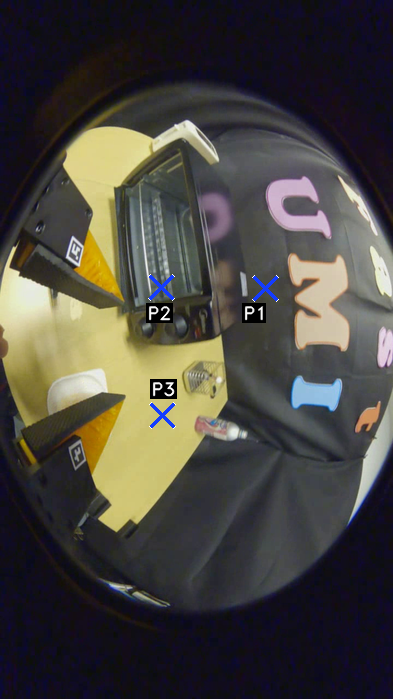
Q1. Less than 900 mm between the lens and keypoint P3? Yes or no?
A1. Yes

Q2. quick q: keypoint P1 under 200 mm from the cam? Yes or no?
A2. No

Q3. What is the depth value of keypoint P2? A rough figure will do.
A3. It's 324 mm away.

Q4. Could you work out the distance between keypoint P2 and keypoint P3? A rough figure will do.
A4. About 300 mm apart.

